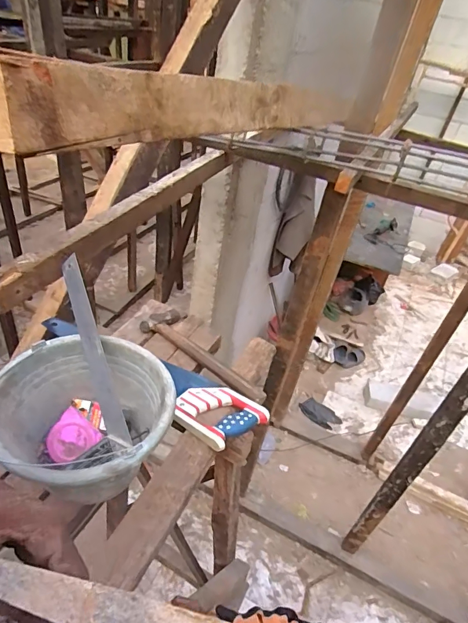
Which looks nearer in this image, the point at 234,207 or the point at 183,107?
the point at 183,107

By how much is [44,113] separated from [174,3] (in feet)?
5.40

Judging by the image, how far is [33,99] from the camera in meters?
0.32

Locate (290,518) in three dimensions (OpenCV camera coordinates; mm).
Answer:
(286, 1087, 2053)

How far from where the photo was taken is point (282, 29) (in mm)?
1394

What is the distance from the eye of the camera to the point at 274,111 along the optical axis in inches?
30.83

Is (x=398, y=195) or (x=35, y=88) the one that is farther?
(x=398, y=195)

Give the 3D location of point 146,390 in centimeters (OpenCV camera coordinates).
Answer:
(-13.8, 12.7, 62.3)

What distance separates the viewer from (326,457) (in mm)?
2418

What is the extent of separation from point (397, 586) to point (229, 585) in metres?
1.45

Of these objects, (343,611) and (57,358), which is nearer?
(57,358)

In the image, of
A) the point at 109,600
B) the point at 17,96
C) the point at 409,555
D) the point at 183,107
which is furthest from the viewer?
the point at 409,555

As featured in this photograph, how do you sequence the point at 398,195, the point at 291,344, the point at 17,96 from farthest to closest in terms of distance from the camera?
the point at 291,344 > the point at 398,195 > the point at 17,96

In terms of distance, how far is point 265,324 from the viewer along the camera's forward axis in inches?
105.79

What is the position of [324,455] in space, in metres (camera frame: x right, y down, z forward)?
(0.536, 0.887, 2.431)

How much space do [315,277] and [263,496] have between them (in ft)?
4.53

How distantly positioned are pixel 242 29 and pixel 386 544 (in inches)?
88.35

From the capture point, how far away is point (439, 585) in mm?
1901

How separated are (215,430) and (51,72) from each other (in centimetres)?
52.4

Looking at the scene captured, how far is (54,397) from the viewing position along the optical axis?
2.059 feet

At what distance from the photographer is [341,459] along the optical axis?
241.3 cm

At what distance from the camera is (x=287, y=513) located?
6.835 ft

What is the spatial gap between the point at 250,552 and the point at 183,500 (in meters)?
1.59
